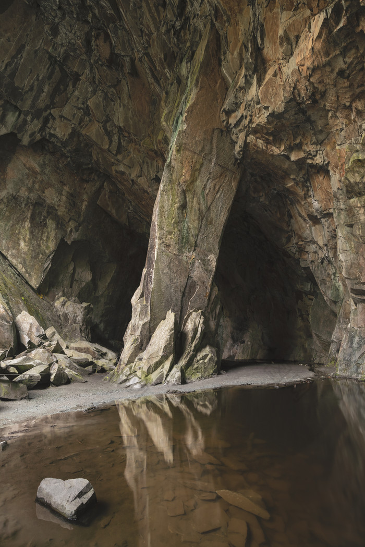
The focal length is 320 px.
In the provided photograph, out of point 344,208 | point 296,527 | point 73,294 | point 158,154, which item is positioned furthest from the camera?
point 73,294

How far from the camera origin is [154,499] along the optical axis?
110 inches

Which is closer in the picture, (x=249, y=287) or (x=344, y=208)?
(x=344, y=208)

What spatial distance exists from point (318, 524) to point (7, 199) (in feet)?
65.4

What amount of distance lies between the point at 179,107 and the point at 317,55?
651cm

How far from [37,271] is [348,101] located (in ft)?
54.0

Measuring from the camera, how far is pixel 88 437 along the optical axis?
183 inches

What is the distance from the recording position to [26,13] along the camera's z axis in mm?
14656

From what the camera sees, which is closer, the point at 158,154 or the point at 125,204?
the point at 158,154

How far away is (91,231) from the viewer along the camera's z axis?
2064cm

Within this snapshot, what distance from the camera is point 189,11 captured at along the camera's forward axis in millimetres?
12078

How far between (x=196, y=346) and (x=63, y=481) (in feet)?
30.8

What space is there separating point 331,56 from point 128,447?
10063 millimetres

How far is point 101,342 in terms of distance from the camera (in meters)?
22.0

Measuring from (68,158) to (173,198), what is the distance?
29.7 feet

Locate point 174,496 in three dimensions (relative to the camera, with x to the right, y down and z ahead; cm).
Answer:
(-7, 197, 283)

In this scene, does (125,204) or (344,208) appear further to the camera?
(125,204)

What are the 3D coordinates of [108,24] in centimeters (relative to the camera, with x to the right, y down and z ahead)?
(-314, -1057, 1366)

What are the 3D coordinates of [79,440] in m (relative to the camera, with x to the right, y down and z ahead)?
(-1.45, 2.36, 4.54)

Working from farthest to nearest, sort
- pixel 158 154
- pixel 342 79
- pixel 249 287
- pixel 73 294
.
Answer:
pixel 249 287, pixel 73 294, pixel 158 154, pixel 342 79

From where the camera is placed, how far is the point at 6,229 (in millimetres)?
17891

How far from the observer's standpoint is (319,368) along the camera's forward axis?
14.2 metres

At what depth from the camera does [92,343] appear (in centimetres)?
1809
